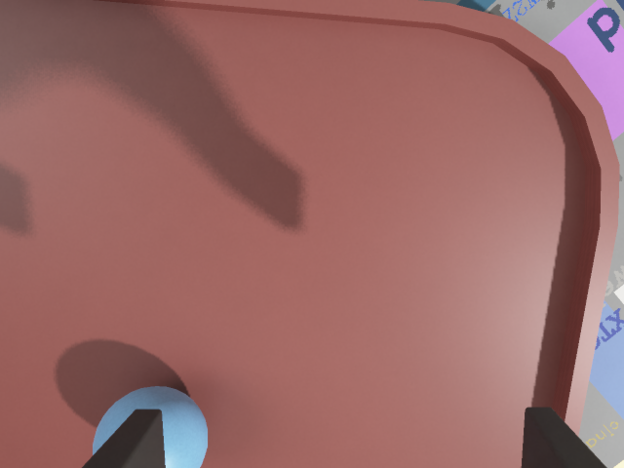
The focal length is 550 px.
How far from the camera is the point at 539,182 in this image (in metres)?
0.174

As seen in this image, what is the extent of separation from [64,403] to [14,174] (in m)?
0.081

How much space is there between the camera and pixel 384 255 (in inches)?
7.15

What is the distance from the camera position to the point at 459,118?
171 mm

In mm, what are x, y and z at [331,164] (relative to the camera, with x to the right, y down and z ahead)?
(6, -22, 175)

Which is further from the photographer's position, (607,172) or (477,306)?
(477,306)

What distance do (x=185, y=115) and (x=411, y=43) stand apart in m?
0.074

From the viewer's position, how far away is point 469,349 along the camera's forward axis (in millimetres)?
188

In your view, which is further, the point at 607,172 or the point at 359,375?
the point at 359,375

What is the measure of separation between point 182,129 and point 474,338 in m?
0.120

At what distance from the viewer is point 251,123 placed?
0.174m

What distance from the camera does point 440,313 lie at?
0.185m

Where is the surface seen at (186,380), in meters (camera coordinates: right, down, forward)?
(-0.044, 0.051, 0.194)

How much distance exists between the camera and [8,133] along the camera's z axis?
177 mm

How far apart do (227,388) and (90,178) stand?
0.276 ft

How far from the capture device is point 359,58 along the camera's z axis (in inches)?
6.61
